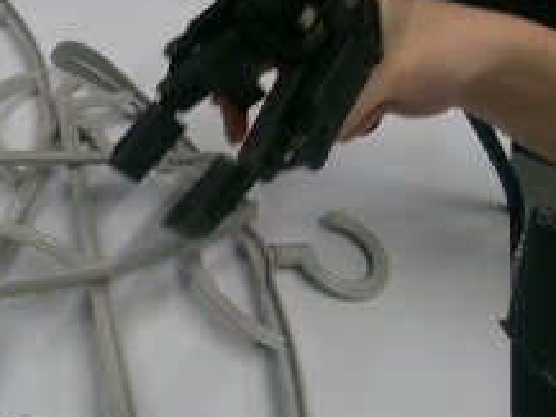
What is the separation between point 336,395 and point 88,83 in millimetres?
289

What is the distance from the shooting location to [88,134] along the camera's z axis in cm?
36.5

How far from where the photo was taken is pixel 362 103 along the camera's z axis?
10.94 inches

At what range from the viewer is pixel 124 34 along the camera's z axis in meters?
0.49

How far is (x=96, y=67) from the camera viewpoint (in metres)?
0.41

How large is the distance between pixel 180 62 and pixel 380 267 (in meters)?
0.18

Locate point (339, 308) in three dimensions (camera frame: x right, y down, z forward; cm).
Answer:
(3.4, 5.7, 33.0)

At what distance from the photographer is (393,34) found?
0.901ft

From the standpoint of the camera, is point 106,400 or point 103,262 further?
point 103,262

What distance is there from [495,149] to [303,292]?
214 mm

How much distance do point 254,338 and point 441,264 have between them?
0.15 meters

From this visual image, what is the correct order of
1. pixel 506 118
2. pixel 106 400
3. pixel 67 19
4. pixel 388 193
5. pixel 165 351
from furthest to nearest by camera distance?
1. pixel 67 19
2. pixel 388 193
3. pixel 506 118
4. pixel 165 351
5. pixel 106 400

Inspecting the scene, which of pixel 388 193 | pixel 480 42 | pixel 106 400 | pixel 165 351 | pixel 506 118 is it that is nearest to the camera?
pixel 106 400

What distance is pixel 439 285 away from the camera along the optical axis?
1.210 ft

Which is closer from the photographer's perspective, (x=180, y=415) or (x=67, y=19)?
(x=180, y=415)

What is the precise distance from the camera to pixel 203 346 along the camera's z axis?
11.22 inches

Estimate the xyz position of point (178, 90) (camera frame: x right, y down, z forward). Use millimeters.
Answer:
(-49, -58, 266)

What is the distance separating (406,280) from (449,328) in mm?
37

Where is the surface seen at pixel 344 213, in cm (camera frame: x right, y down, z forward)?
(4.4, 0.3, 39.3)

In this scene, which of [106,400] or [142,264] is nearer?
[106,400]

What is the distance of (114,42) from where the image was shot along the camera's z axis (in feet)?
1.55

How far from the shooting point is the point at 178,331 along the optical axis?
28.6cm

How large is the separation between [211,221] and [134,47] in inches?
11.39
